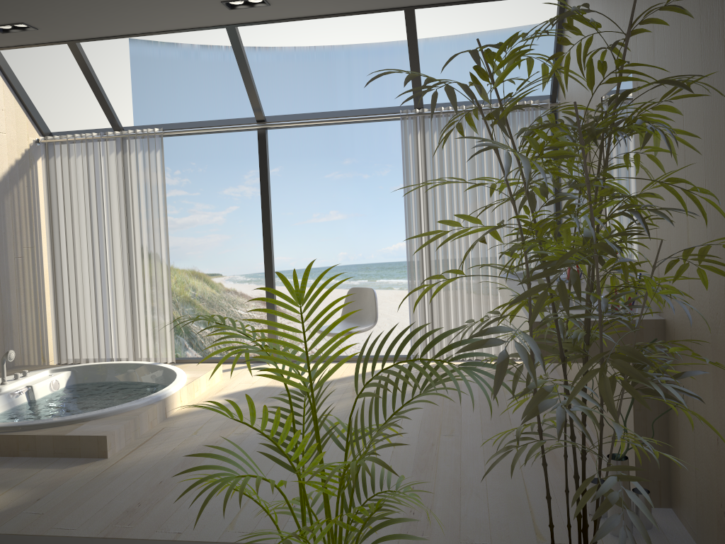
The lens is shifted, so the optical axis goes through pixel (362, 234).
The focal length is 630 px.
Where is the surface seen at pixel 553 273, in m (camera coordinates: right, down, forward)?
(0.39, 0.08, 1.28)

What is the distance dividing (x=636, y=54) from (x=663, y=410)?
1528 mm

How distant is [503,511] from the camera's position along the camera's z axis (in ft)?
8.52

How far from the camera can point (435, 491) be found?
2.81 meters

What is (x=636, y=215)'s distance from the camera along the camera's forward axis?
4.64 ft

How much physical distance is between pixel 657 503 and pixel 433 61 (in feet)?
45.4

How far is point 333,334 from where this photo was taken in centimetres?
474

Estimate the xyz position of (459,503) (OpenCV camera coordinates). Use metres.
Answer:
(0.42, 1.15, 2.68)

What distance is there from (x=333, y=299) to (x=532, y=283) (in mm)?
12036

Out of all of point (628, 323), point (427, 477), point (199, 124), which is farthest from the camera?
point (199, 124)

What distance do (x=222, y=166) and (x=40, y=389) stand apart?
35.9 feet

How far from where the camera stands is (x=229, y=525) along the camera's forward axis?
2.58 m

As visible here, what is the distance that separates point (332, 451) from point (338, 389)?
1.21m

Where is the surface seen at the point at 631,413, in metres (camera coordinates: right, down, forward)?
(1.11, 0.74, 2.58)

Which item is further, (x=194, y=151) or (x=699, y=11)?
(x=194, y=151)

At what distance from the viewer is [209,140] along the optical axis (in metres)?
15.1

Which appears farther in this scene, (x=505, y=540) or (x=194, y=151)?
(x=194, y=151)

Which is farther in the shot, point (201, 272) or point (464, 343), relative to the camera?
point (201, 272)

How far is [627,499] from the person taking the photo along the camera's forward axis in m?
2.34

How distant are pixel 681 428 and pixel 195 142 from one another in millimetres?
13905

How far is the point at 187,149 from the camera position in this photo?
48.8 ft

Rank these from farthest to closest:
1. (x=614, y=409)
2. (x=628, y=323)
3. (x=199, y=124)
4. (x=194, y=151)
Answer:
(x=194, y=151)
(x=199, y=124)
(x=628, y=323)
(x=614, y=409)

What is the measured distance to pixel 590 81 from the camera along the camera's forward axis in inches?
48.3
